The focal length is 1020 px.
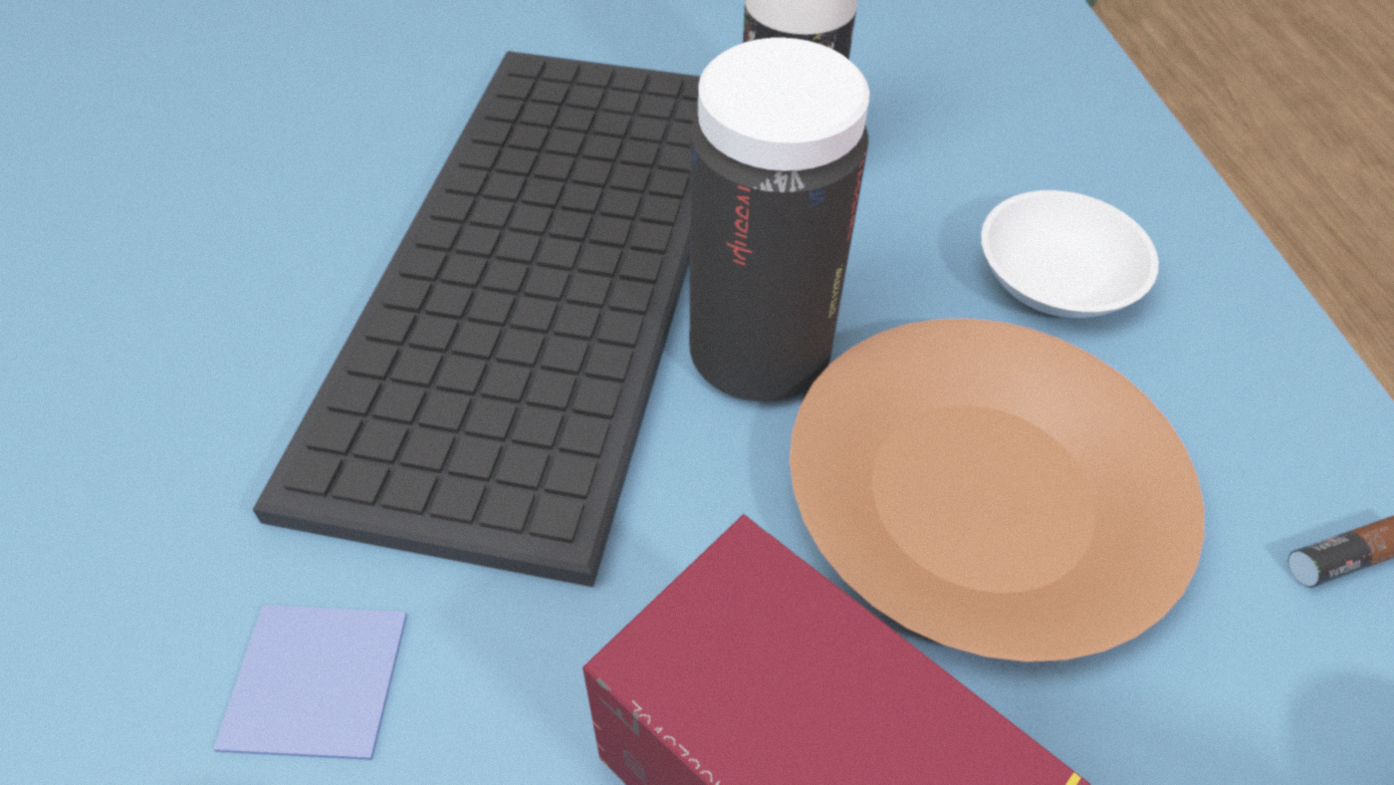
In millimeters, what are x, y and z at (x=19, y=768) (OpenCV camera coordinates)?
(-220, 122, 331)

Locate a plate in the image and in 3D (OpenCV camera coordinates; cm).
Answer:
(997,489), at (11.7, 3.8, 39.7)

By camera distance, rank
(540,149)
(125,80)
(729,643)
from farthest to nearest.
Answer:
(125,80)
(540,149)
(729,643)

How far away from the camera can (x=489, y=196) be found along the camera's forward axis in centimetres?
48.2

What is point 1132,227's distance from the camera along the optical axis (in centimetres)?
46.5

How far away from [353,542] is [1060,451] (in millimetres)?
278

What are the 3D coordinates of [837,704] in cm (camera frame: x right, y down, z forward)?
(3.7, 8.3, 27.0)

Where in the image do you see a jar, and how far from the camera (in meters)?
(773, 213), 0.340 meters

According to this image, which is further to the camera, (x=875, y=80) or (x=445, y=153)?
(x=875, y=80)

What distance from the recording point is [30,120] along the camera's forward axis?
0.538 m

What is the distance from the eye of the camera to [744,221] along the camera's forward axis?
34.6 centimetres

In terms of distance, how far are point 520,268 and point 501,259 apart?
1.2cm

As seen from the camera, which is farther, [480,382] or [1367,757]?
[480,382]

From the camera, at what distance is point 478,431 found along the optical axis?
1.297 feet

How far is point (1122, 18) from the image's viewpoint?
2211 mm

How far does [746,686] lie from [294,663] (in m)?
0.171

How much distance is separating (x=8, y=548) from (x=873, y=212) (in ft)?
1.288

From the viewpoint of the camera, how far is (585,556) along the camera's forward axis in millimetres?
366

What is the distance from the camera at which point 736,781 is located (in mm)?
257
